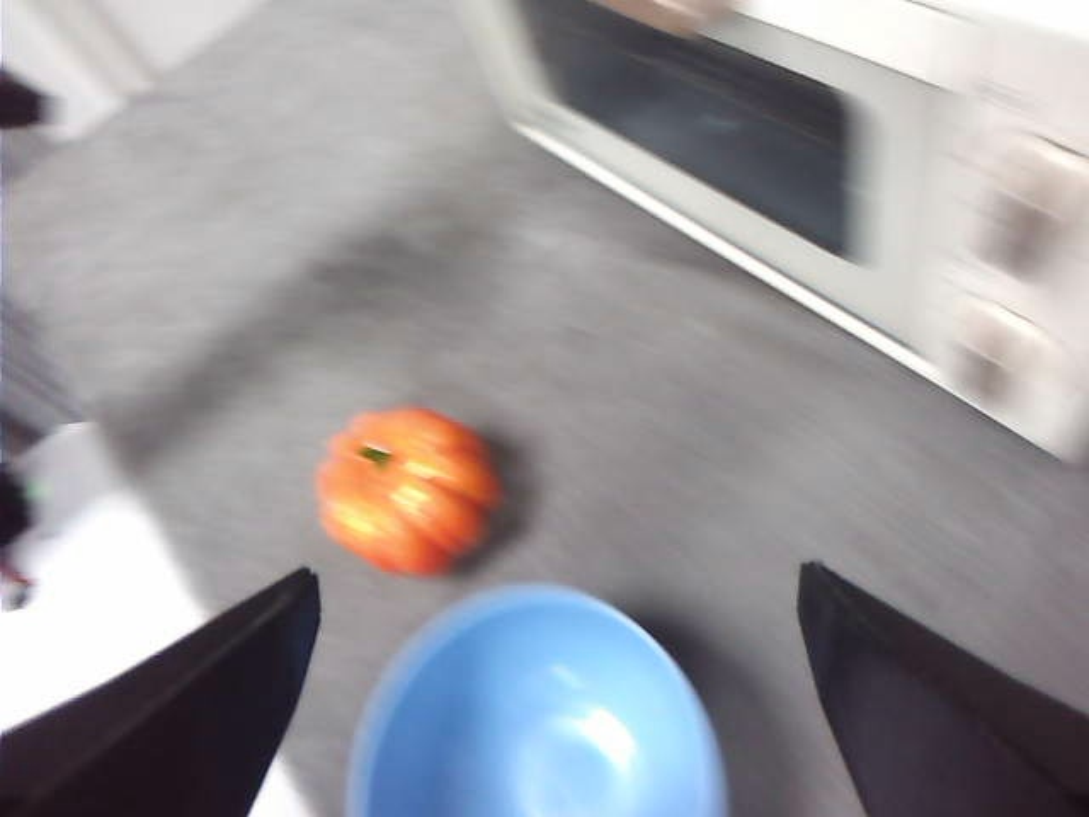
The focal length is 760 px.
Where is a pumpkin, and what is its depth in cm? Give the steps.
Position in the image: (409, 487)
Edge pixels: (373, 564), (442, 414)
Size in pixels = sqrt((442 - 373)**2 + (564 - 414)**2) = 165 px
True size ~ 8.0 cm
Distance = focal length * true size / size in pixels = 760 * 8.0 / 165 = 36.8 cm
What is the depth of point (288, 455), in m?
0.46
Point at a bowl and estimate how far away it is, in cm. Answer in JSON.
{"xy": [536, 715], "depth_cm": 33.8}
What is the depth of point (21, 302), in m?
0.61
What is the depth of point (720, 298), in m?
0.43
